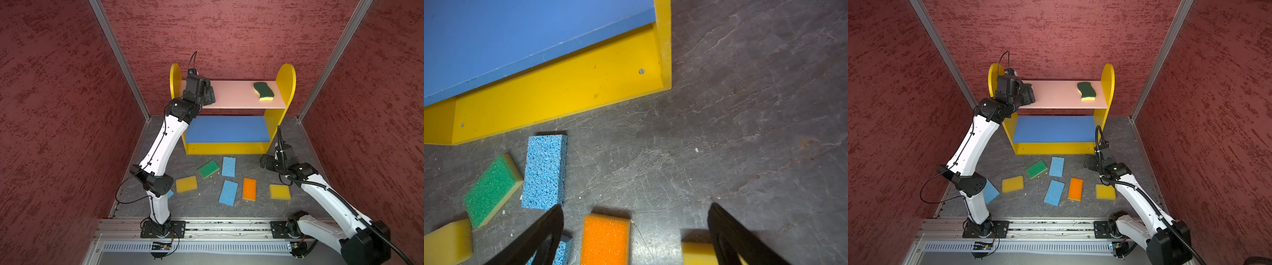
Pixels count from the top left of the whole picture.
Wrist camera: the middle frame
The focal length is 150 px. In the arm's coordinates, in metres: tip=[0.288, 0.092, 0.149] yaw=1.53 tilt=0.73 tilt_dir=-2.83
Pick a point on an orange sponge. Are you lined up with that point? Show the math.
Orange sponge: at (605, 238)
Spot straight below the gripper: (658, 184)
Gap right in the image ≈ -0.075 m
Gap up in the image ≈ -0.068 m
Image right, in the arm's axes = (cos(yaw), sin(yaw)) = (cos(1.53), sin(1.53)) = (0.041, 0.999)
Image up, in the arm's axes = (-sin(yaw), cos(yaw)) = (-0.999, 0.041)
Move = gap right × image right + gap up × image up = -0.075 × (0.041, 0.999) + (-0.068) × (-0.999, 0.041) = (0.065, -0.078) m
Target = tip + move = (0.288, 0.092) + (0.065, -0.078) = (0.353, 0.014) m
Distance to move = √(0.065² + (-0.078)²) = 0.102 m
Lined up (within 0.02 m)? 0.102 ≥ 0.02, so no
